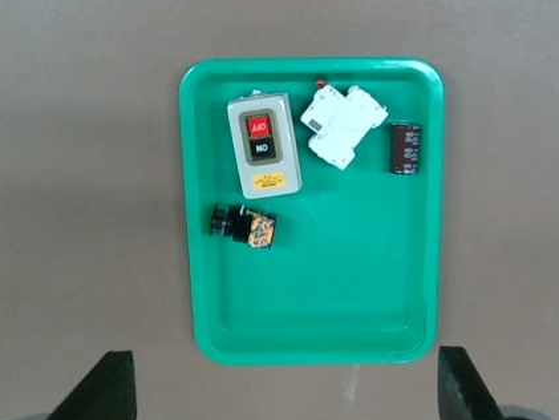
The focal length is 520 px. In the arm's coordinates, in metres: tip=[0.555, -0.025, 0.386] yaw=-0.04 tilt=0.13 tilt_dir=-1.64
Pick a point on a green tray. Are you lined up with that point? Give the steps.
Green tray: at (341, 291)
Spot straight below the gripper: (312, 150)
Error right in the image: about 0.029 m
Error up in the image: about -0.169 m
Image right, in the arm's axes = (cos(yaw), sin(yaw)) = (cos(-0.04), sin(-0.04)) = (0.999, -0.040)
Image up, in the arm's axes = (-sin(yaw), cos(yaw)) = (0.040, 0.999)
Move = error right * image right + error up * image up = 0.029 * (0.999, -0.040) + (-0.169) * (0.040, 0.999) = (0.022, -0.170) m
Goal = tip + move = (0.555, -0.025) + (0.022, -0.170) = (0.577, -0.195) m
Length of the move = sqrt(0.022^2 + (-0.170)^2) = 0.171 m
Lined up (within 0.02 m)? 0.171 >= 0.02, so no
